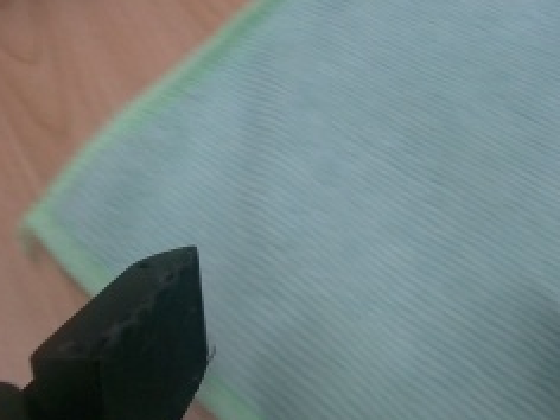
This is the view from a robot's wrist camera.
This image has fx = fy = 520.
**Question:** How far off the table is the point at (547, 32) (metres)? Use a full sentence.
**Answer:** The point at (547, 32) is 0.000 meters above the table.

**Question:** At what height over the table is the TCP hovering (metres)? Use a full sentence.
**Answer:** To bring its tips level with the table, the hand must descend 0.017 meters.

